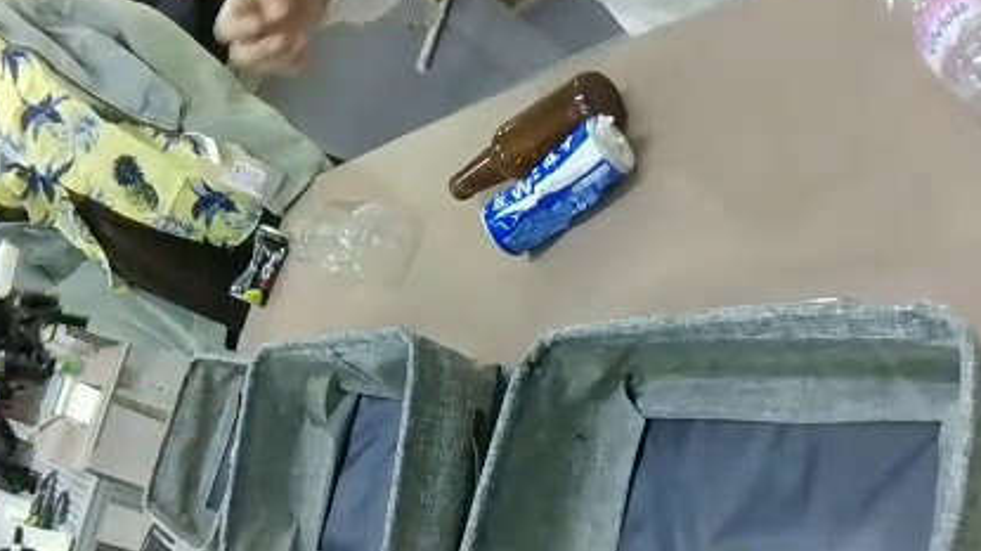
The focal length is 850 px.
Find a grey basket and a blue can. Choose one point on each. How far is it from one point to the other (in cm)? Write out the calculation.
Grey basket: pixel (828, 360), depth ≈ 40.3 cm
Blue can: pixel (592, 159), depth ≈ 61.1 cm
Difference in the image plane ≈ 16.9 cm
Depth difference = 61.1 - 40.3 = 20.8 cm
Distance = √(difference in the image plane² + depth difference²) = √(16.9² + 20.8²) = 26.8 cm
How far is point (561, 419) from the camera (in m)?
0.534
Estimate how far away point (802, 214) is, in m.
0.491
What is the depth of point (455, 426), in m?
0.589
